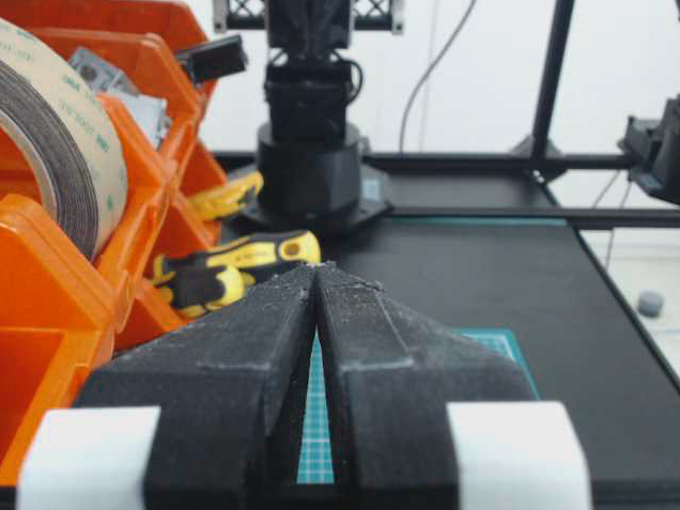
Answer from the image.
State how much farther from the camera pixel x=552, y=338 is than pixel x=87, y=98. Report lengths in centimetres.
39.1 centimetres

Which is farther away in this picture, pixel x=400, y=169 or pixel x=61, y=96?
pixel x=400, y=169

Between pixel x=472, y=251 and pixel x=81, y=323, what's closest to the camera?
pixel x=81, y=323

